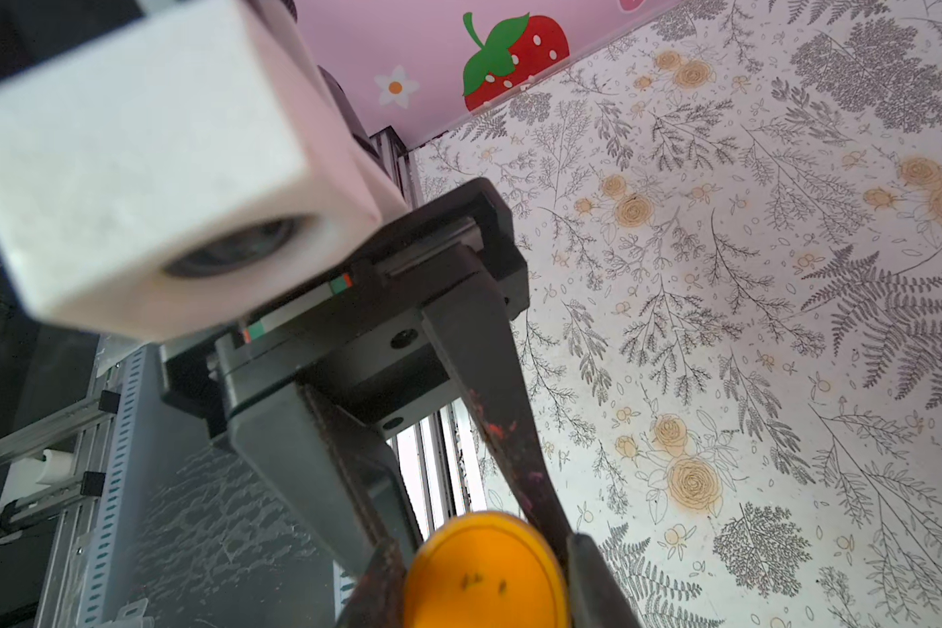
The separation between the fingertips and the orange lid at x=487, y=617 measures 1.4 centimeters.
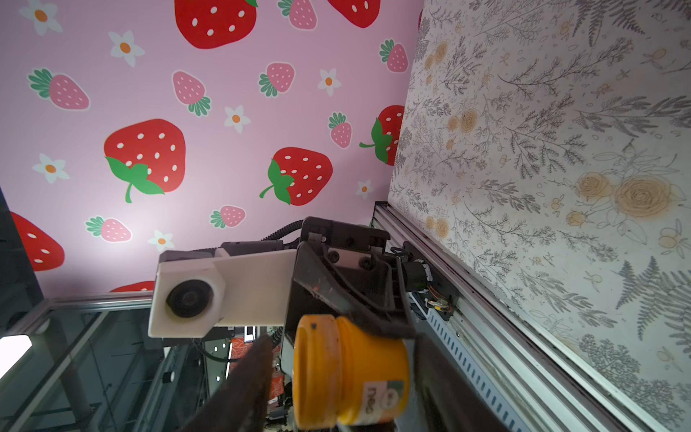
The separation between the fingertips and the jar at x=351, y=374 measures 1.3 centimeters.
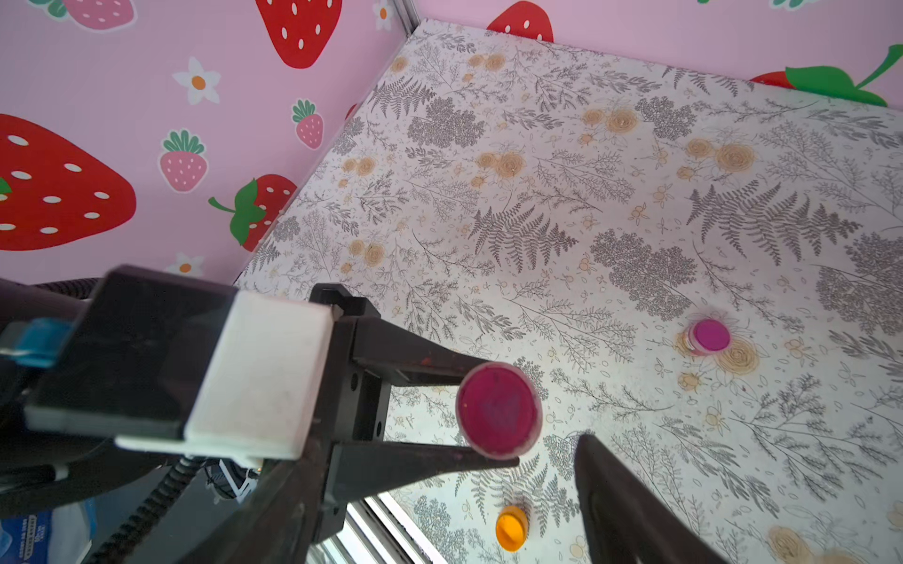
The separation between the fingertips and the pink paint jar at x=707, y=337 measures 36.2 centimeters.
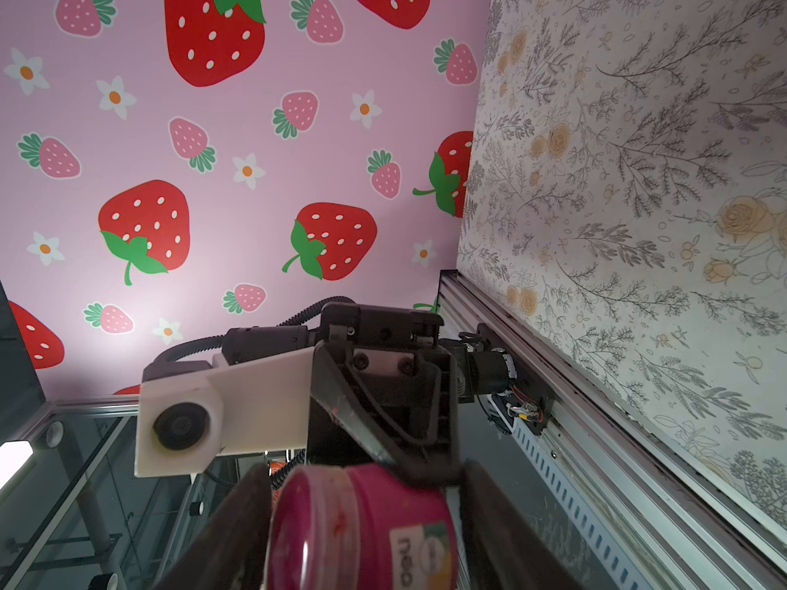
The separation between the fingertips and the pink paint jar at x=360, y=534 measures 1.9 centimeters.
